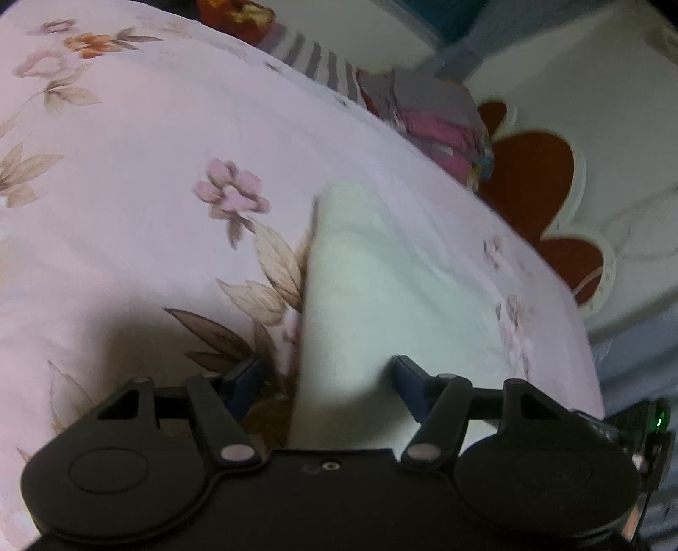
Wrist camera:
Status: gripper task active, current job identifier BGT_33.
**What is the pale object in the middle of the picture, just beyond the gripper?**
It appears to be a piece of pale cloth.

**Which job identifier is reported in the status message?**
The reported job identifier is BGT_33.

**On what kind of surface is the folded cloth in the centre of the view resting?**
It is resting on a sheet printed with flowers and leaves.

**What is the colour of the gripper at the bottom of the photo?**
The gripper is mainly black.

**distance camera the floral bed at (126, 148)
Give it in centimeters. A rough figure will do.**
about 14 centimeters

**What's the distance from my viewpoint to the spot at pixel (457, 402) in centimeters? A rough figure will do.**
about 8 centimeters

